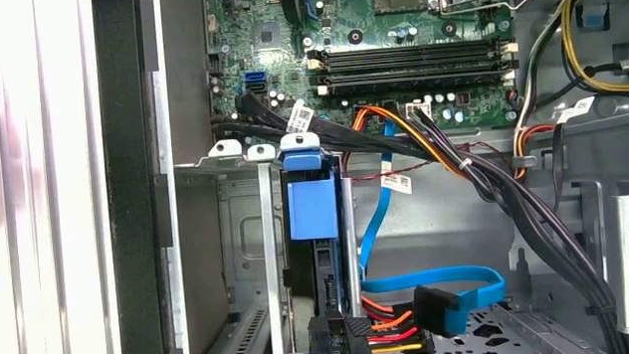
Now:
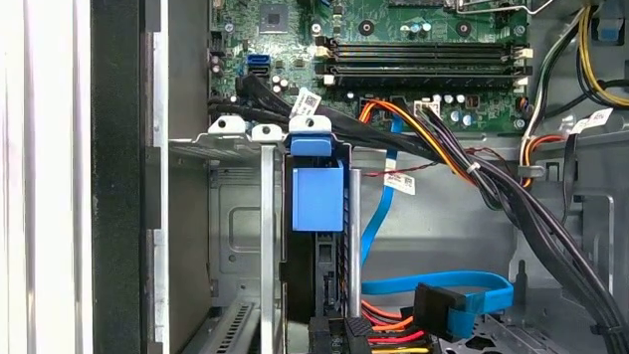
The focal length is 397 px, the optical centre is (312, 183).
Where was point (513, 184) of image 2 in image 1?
[504, 176]
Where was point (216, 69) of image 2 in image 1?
[216, 89]
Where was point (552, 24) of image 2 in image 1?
[537, 15]
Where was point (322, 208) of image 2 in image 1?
[317, 217]
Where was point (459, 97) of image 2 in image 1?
[449, 96]
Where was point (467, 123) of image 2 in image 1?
[459, 120]
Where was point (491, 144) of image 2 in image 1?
[485, 138]
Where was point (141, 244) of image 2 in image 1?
[157, 261]
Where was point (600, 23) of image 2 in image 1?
[584, 10]
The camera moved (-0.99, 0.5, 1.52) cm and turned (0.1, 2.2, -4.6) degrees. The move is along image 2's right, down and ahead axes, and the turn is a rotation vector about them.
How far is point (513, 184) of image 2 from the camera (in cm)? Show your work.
Same point in image 1: (504, 176)
Lens distortion: small
With the camera's turn undone = (504, 176) rotated by (-0.1, -2.2, 4.6) degrees = (485, 191)
Disparity in x = 485 - 513 = -28 px
Pixels from centre = 485 - 312 = 173 px
Depth = (focal length * move right - pixels from centre * move ahead) / disparity = (397 * (-0.99) - 173 * 1.52) / (-28) = (-393.03 - 262.96) / (-28) = -655.99 / (-28) = 23.4 cm
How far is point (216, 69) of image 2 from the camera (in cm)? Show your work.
Same point in image 1: (216, 89)
Lens distortion: small
With the camera's turn undone = (216, 89) rotated by (-0.1, -2.2, 4.6) degrees = (208, 81)
Disparity in y = 81 - 69 = 12 px
Pixels from centre = 81 - 183 = -102 px
Depth = (focal length * move down - pixels from centre * move ahead) / disparity = (397 * 0.5 - (-102) * 1.52) / 12 = (198.5 - (-155.04)) / 12 = 353.54 / 12 = 29.5 cm
